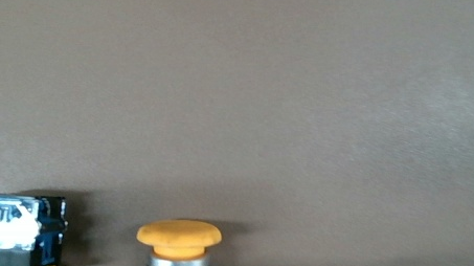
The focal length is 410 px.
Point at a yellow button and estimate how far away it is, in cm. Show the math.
Pixel: (177, 240)
Opposite edges: (138, 240), (220, 240)
Span in the image = 220 − 138 = 82 px
Physical span ≈ 3.7 cm
Depth = focal length × physical span / span in the image = 410 × 3.7 / 82 = 18.5 cm
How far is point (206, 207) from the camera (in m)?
0.209
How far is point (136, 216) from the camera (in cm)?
21.1
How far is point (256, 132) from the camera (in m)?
0.209
